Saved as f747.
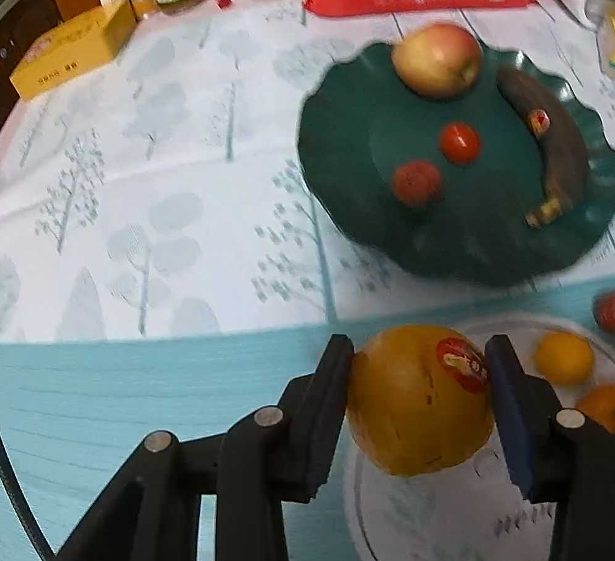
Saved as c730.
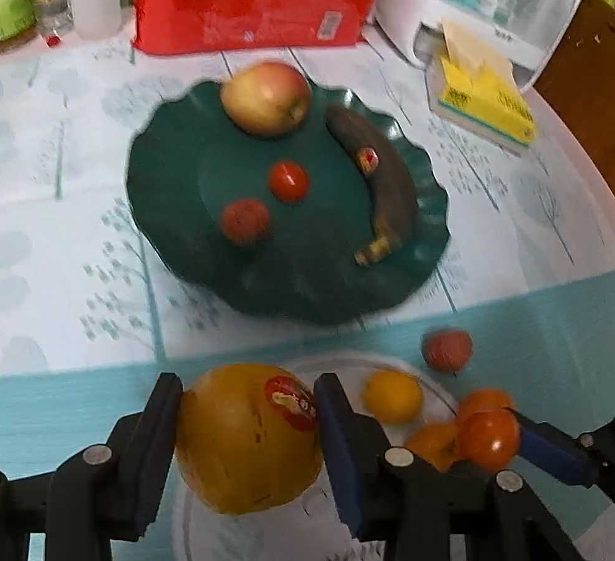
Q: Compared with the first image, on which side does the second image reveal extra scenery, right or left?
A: right
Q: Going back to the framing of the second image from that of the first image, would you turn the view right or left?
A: right
